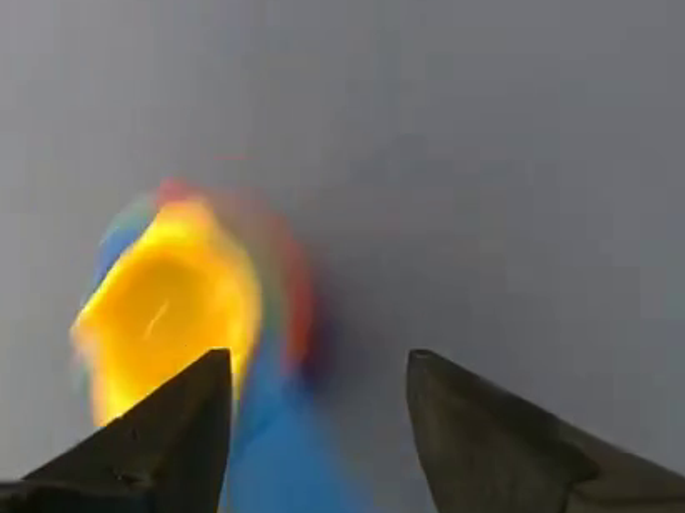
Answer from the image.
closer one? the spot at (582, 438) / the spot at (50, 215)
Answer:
The spot at (582, 438).
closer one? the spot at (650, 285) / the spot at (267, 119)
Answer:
The spot at (650, 285).
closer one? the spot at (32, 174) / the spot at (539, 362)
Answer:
The spot at (539, 362).
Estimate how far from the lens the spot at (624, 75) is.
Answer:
About 209 mm.
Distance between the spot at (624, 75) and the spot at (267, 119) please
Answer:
About 137 mm.
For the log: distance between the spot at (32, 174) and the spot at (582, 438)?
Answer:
About 280 mm.
